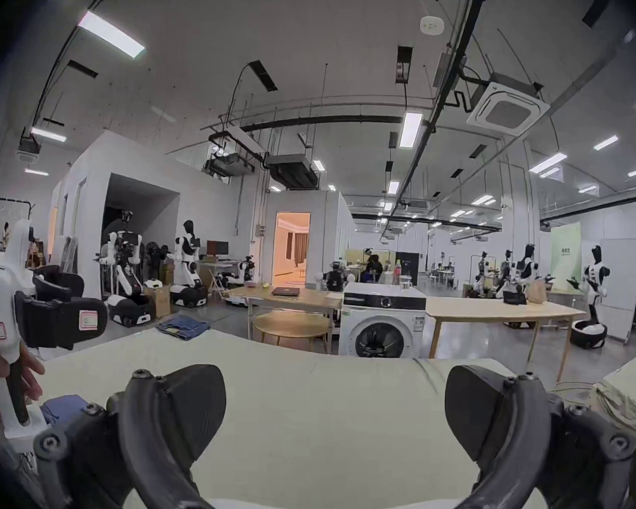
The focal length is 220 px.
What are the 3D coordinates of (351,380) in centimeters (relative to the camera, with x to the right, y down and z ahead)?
(12.7, 50.3, 77.1)

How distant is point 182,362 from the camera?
0.742m

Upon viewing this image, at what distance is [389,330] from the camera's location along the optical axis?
1279 mm

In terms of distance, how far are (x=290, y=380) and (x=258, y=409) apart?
8.38 inches

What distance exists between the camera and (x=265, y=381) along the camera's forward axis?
2.366 feet

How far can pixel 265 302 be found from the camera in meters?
1.652

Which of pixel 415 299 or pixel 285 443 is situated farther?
pixel 415 299

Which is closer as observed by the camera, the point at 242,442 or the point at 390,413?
the point at 242,442

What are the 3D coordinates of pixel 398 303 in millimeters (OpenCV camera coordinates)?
(507, 308, 1286)

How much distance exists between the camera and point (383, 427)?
488mm

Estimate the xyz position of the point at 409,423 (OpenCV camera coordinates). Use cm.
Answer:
(27.1, 51.5, 49.2)

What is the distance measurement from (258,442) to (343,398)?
342mm

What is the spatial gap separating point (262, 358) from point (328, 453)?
576 millimetres

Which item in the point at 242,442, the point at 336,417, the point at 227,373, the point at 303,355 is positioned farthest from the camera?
the point at 303,355

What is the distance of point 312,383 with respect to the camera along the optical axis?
73.8cm

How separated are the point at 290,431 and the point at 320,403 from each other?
16.5 centimetres

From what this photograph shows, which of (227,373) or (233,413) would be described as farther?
(227,373)

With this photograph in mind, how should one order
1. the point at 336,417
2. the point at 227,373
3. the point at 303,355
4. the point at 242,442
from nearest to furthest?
the point at 242,442 → the point at 336,417 → the point at 227,373 → the point at 303,355

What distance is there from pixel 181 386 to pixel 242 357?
949 millimetres

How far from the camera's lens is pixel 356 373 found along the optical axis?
823mm

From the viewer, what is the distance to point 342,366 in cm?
88.6

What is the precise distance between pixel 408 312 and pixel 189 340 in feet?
4.187

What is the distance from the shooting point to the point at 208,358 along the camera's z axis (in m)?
0.820
